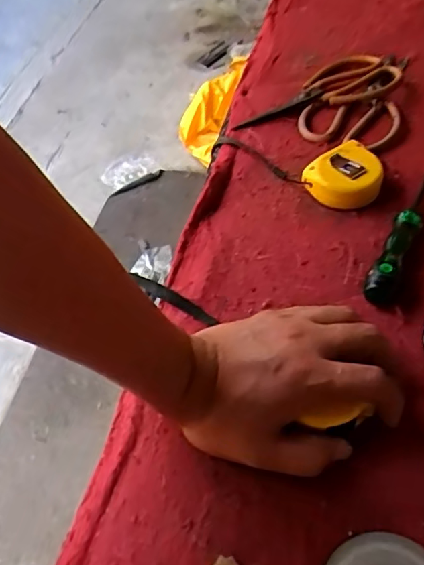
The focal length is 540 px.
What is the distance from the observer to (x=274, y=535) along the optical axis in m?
0.337

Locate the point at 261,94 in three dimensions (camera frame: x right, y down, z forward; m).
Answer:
(0.061, -0.232, 0.668)

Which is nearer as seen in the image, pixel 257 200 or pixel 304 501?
pixel 304 501

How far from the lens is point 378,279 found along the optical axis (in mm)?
431

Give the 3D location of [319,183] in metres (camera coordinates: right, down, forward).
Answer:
(0.105, -0.096, 0.523)

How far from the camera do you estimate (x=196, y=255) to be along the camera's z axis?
50.0 cm

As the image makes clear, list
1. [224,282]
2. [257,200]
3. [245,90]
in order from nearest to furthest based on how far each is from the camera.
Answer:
[224,282] → [257,200] → [245,90]

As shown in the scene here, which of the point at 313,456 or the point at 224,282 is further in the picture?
the point at 224,282

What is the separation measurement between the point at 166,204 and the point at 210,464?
4.773ft

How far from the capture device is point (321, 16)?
2.600 ft

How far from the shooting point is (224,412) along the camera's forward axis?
353mm

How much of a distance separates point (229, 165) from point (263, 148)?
4.4cm

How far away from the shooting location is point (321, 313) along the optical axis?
1.267 feet

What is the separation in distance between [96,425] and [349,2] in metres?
1.015

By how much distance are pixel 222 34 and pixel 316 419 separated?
2221 mm

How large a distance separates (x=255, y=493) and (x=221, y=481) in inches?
0.94

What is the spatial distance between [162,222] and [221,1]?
4.326ft

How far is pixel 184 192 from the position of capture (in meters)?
1.762

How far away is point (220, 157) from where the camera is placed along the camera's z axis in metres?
0.590

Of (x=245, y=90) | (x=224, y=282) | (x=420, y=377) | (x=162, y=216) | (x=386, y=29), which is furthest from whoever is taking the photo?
(x=162, y=216)

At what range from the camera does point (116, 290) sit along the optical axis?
1.069 feet

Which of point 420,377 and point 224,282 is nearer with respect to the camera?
point 420,377

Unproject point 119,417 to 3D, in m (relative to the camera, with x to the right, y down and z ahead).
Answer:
(-0.069, 0.101, 0.398)
